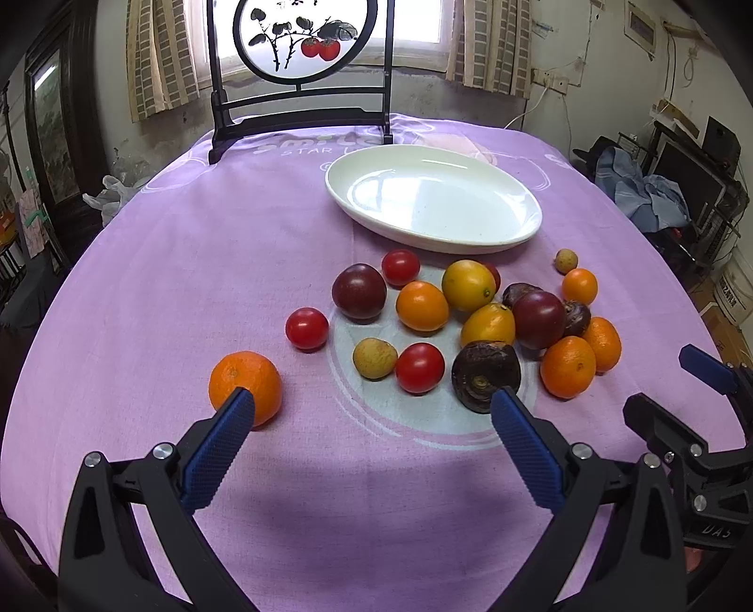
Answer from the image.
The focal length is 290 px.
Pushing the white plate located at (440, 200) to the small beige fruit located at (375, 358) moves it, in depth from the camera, closer
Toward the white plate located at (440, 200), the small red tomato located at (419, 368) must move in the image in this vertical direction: up.
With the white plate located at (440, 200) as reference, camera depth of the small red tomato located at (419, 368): closer.
